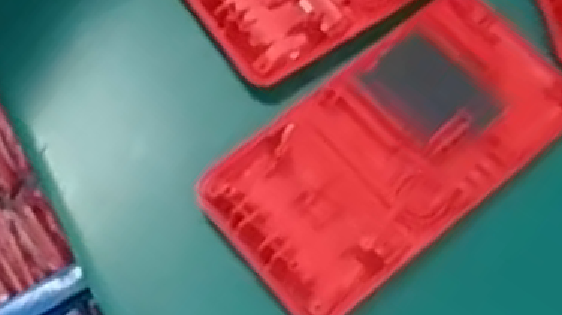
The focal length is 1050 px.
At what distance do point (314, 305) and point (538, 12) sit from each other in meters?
0.13

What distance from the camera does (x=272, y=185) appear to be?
1.100ft

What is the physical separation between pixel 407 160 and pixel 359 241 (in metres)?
0.03

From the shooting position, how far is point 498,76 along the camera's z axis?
35.3cm

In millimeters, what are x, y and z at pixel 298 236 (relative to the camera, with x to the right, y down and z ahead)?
(5, 25, 330)

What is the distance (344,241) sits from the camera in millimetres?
330

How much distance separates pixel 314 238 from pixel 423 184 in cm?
3.9

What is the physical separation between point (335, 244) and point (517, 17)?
10.6 centimetres

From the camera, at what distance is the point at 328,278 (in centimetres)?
32.4

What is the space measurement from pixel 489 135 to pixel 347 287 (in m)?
0.07

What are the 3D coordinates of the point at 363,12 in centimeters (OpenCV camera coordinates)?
(2.8, -5.0, 35.9)

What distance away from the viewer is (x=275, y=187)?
335 millimetres

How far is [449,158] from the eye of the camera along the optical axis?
0.34 metres

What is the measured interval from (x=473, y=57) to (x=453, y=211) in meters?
0.06

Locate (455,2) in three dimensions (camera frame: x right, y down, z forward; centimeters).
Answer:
(6.1, -5.4, 36.5)

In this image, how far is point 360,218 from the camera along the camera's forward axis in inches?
13.09

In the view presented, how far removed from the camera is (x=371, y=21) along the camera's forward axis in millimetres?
358

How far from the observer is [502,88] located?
0.35 m
